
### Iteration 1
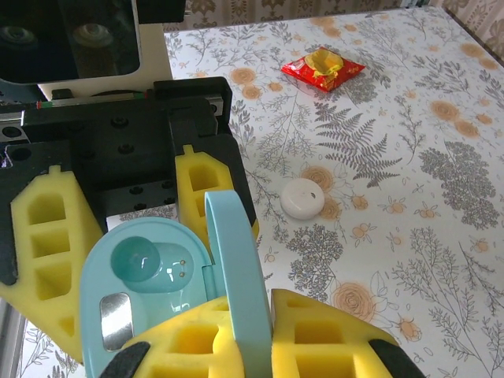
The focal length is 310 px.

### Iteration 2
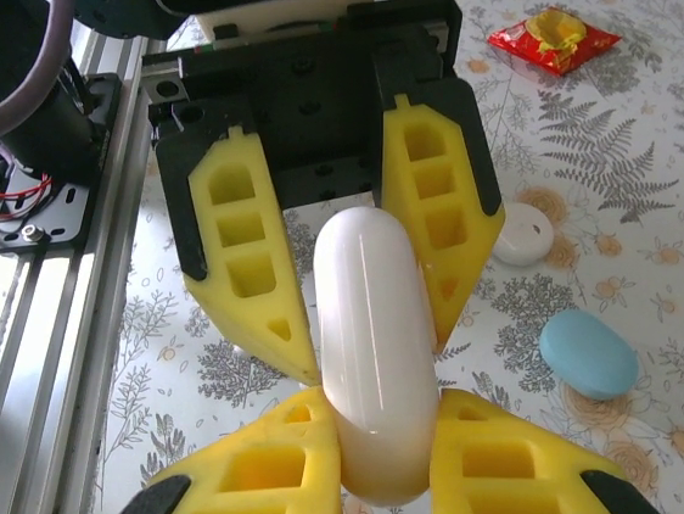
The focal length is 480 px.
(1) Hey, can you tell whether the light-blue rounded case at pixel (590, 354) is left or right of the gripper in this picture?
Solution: right
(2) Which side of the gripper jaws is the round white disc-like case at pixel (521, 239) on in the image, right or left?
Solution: right
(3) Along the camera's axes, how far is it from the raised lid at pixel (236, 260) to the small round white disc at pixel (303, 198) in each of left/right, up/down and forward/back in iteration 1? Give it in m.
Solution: right by 0.058 / up by 0.005 / forward by 0.272
